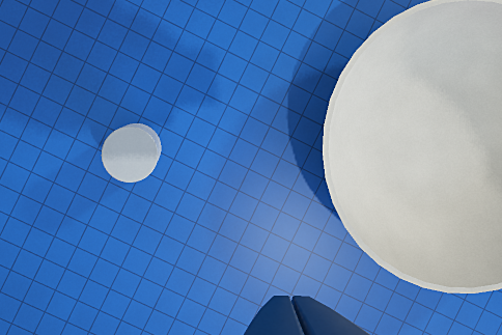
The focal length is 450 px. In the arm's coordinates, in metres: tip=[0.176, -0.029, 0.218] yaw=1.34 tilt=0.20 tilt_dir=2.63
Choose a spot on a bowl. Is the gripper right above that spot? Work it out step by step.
Bowl: pixel (443, 144)
Going straight down, the gripper lands at: (236, 206)
Gap right in the picture ≈ 0.119 m
Gap up in the picture ≈ 0.034 m
Picture right, in the arm's axes = (cos(yaw), sin(yaw)) = (cos(1.34), sin(1.34)) = (0.229, 0.973)
Picture up, in the arm's axes = (-sin(yaw), cos(yaw)) = (-0.973, 0.229)
Move = gap right * picture right + gap up * picture up = 0.119 * (0.229, 0.973) + 0.034 * (-0.973, 0.229) = (-0.006, 0.124) m
New position = tip + move = (0.176, -0.029) + (-0.006, 0.124) = (0.170, 0.095) m
Distance to move = sqrt((-0.006)^2 + 0.124^2) = 0.124 m
Lined up (within 0.02 m)? 0.124 >= 0.02, so no
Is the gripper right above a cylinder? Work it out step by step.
Cylinder: pixel (131, 152)
Going straight down, the gripper lands at: (236, 206)
Gap right in the picture ≈ -0.055 m
Gap up in the picture ≈ 0.034 m
Picture right, in the arm's axes = (cos(yaw), sin(yaw)) = (cos(1.34), sin(1.34)) = (0.229, 0.973)
Picture up, in the arm's axes = (-sin(yaw), cos(yaw)) = (-0.973, 0.229)
Move = gap right * picture right + gap up * picture up = -0.055 * (0.229, 0.973) + 0.034 * (-0.973, 0.229) = (-0.046, -0.046) m
New position = tip + move = (0.176, -0.029) + (-0.046, -0.046) = (0.130, -0.075) m
Distance to move = sqrt((-0.046)^2 + (-0.046)^2) = 0.065 m
Lined up (within 0.02 m)? 0.065 >= 0.02, so no
